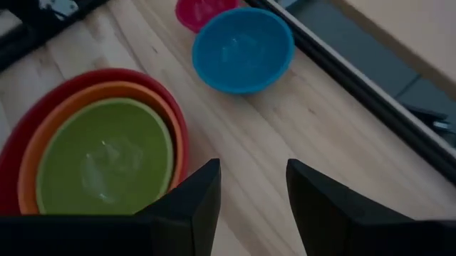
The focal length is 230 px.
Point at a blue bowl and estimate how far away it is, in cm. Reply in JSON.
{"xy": [242, 48], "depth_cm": 40.3}
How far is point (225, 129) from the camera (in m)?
0.38
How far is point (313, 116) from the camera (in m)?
0.37
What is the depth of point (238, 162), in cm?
36.0
